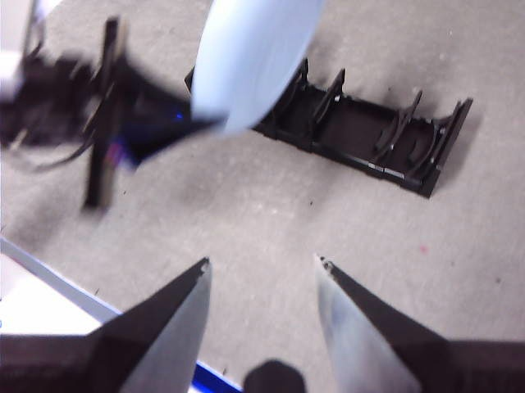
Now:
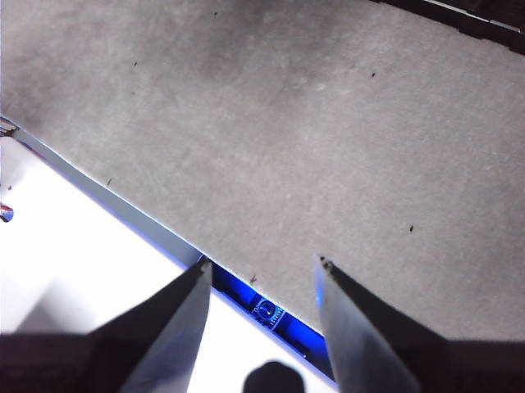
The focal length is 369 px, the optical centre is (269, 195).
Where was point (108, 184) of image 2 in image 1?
[96, 293]
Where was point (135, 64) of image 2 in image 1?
[124, 192]
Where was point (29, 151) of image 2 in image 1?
[19, 265]
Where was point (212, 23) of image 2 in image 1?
[189, 163]
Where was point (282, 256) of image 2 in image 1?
[249, 349]
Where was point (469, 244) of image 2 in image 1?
hidden
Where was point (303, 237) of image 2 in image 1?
[265, 331]
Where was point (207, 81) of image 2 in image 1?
[185, 206]
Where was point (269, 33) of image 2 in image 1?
[234, 171]
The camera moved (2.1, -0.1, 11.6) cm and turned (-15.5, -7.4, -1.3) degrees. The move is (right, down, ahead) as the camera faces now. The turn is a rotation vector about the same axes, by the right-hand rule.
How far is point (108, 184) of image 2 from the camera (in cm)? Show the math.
Same point in image 1: (96, 293)
Lens distortion: small
Without the rotation = (96, 293) rotated by (15.5, 7.4, 1.3) degrees = (155, 186)
Disparity in x = 155 - 108 = 47 px
Pixels from centre = 155 - 269 = -114 px
Depth = (focal length * move right - pixels from centre * move ahead) / disparity = (369 * 2.1 - (-114) * 11.6) / 47 = (774.9 - (-1322.4)) / 47 = 2097.3 / 47 = 44.6 cm
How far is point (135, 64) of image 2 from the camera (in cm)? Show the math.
Same point in image 1: (124, 192)
Lens distortion: small
Without the rotation = (124, 192) rotated by (15.5, 7.4, 1.3) degrees = (174, 89)
Disparity in x = 174 - 135 = 39 px
Pixels from centre = 174 - 269 = -95 px
Depth = (focal length * move right - pixels from centre * move ahead) / disparity = (369 * 2.1 - (-95) * 11.6) / 39 = (774.9 - (-1102)) / 39 = 1876.9 / 39 = 48.1 cm
